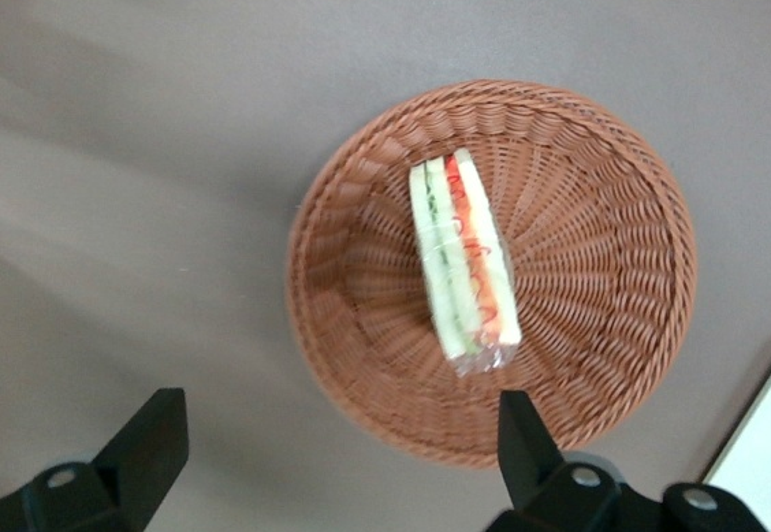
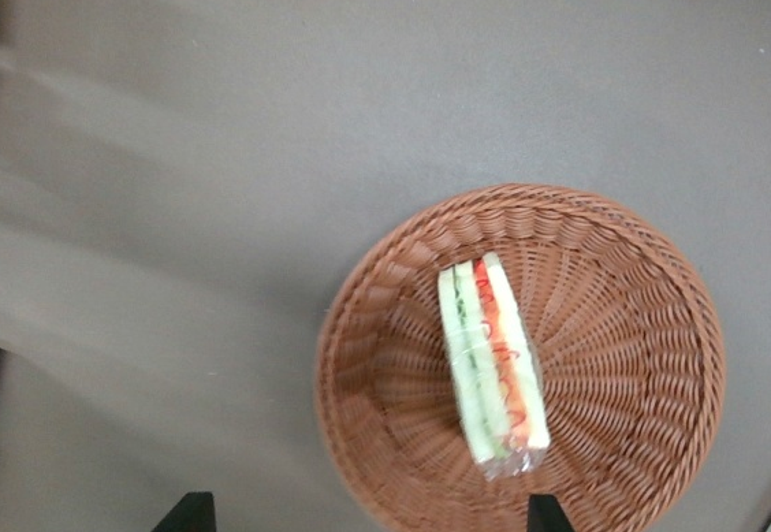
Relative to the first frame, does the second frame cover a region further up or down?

up

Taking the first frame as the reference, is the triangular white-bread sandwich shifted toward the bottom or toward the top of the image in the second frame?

toward the bottom

